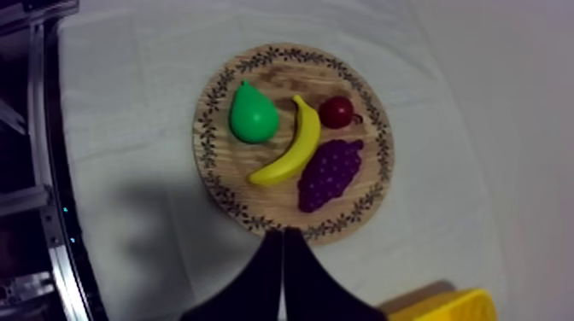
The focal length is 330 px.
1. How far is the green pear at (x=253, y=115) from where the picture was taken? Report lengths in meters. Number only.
0.413
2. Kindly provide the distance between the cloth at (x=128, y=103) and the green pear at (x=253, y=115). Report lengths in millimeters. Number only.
174
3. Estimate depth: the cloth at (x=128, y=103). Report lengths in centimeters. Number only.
40.4
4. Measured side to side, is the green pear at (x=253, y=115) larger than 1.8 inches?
Yes.
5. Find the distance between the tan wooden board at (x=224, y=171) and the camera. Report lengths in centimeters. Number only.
42.4
